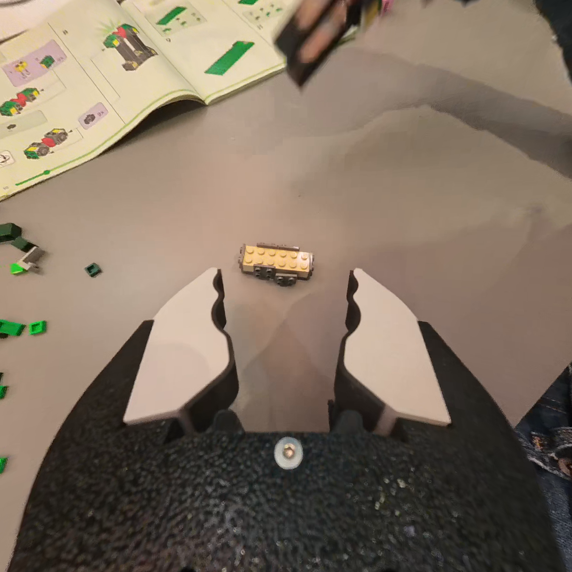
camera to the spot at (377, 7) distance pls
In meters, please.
0.150m.
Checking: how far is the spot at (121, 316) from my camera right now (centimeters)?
17.0cm.
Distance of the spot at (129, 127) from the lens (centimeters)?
20.7cm.
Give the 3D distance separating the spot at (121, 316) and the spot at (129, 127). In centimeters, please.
16.4cm.
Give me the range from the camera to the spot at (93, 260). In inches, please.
7.1in.
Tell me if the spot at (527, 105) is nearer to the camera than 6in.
No.
